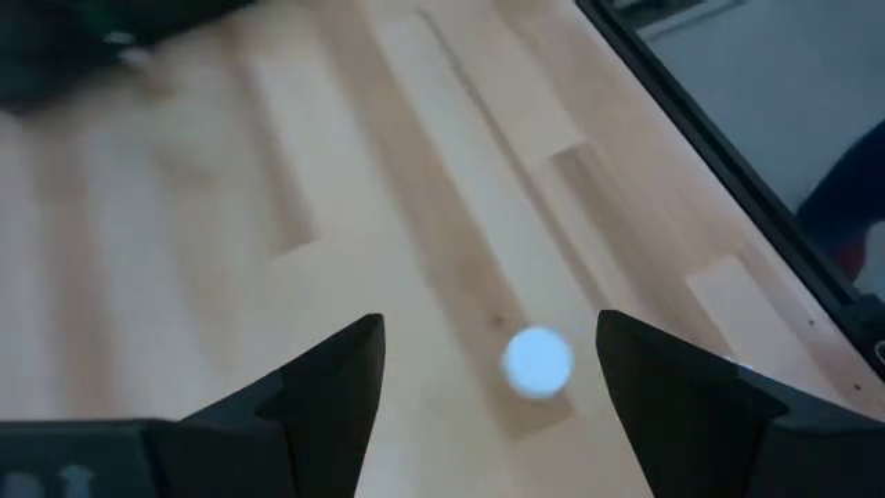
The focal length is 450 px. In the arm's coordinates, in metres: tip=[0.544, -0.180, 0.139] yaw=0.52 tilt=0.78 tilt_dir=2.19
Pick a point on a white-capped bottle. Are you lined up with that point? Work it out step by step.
White-capped bottle: at (537, 361)
Where the gripper would land if lowered straight down: (492, 398)
Gap right in the image ≈ 0.019 m
Gap up in the image ≈ 0.007 m
Image right, in the arm's axes = (cos(yaw), sin(yaw)) = (cos(0.52), sin(0.52)) = (0.868, 0.497)
Image up, in the arm's axes = (-sin(yaw), cos(yaw)) = (-0.497, 0.868)
Move = gap right × image right + gap up × image up = 0.019 × (0.868, 0.497) + 0.007 × (-0.497, 0.868) = (0.013, 0.016) m
New position = tip + move = (0.544, -0.180) + (0.013, 0.016) = (0.557, -0.164) m
Distance to move = √(0.013² + 0.016²) = 0.021 m
Lined up (within 0.02 m)? 0.021 ≥ 0.02, so no
